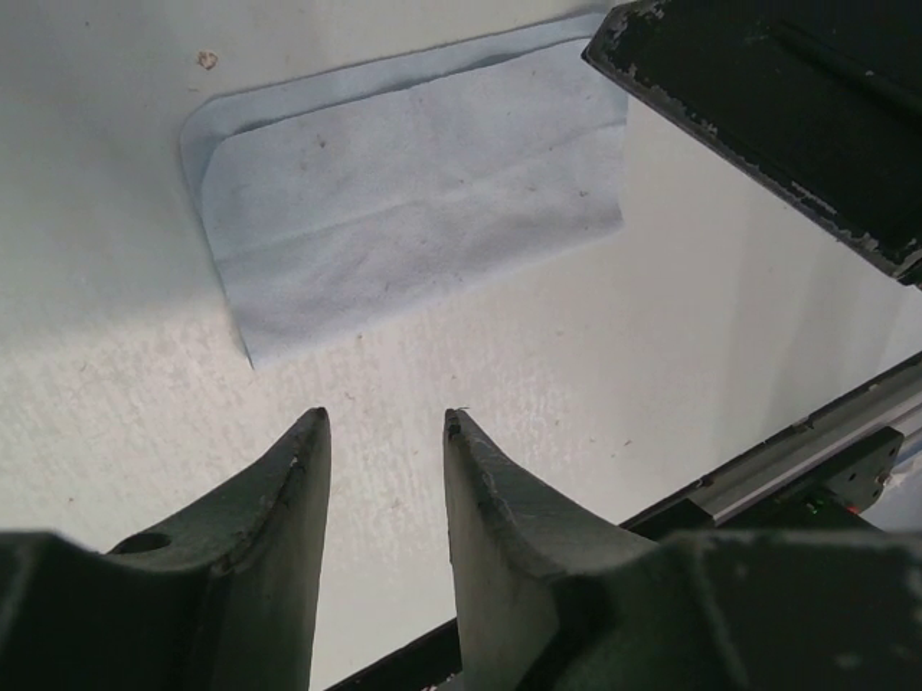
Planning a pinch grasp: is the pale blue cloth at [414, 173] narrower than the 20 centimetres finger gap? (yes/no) Yes.
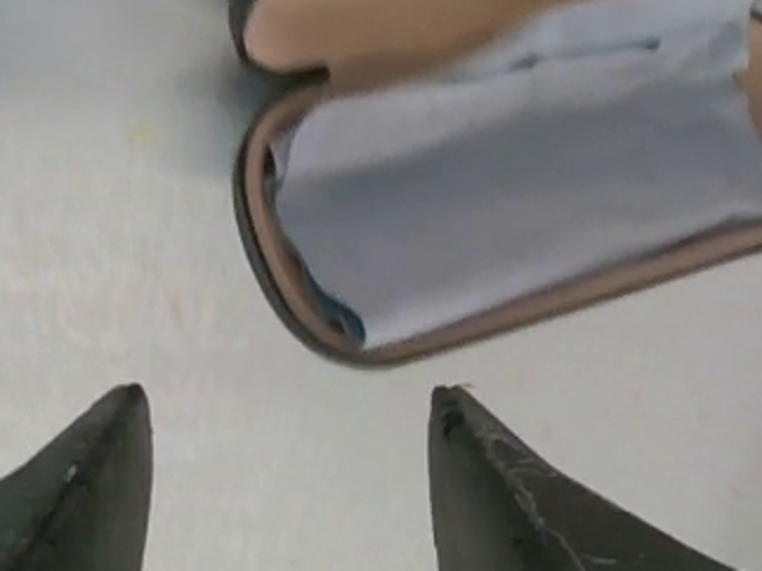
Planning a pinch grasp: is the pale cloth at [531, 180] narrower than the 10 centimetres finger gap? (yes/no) Yes.
